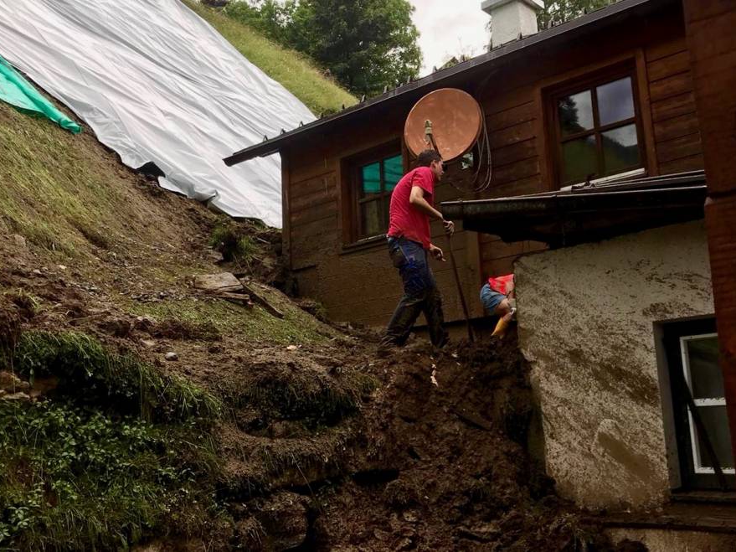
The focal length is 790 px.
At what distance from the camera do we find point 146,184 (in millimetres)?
10885

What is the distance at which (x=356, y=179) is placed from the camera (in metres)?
9.84

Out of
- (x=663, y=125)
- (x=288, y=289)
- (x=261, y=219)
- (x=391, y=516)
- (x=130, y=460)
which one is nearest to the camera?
(x=130, y=460)

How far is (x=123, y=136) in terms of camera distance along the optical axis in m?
11.4

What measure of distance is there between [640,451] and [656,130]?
3505 millimetres

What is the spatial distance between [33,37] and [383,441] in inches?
387

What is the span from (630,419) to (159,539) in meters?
2.94

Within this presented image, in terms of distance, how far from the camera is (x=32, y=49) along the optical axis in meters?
11.8

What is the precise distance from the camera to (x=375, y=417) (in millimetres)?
5417

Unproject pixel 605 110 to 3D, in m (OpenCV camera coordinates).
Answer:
(2.33, -1.62, 7.80)

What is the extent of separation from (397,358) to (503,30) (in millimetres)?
6591

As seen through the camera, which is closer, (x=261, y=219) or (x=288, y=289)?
(x=288, y=289)

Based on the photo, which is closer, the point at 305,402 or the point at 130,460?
the point at 130,460

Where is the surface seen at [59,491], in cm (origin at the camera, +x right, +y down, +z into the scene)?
(-147, 102, 372)

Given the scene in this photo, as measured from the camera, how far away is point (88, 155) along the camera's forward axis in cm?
1014

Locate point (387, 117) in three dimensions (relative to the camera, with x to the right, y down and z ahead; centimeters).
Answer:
(23, -188, 936)

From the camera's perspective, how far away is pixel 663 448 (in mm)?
4843

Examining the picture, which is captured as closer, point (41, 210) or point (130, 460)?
point (130, 460)

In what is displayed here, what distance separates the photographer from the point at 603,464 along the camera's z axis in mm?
5087

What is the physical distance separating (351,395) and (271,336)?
1.95m

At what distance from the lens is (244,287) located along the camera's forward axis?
8082 millimetres

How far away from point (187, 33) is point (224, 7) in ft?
64.3

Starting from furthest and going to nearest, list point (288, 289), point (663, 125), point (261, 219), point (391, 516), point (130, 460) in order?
point (261, 219) → point (288, 289) → point (663, 125) → point (391, 516) → point (130, 460)
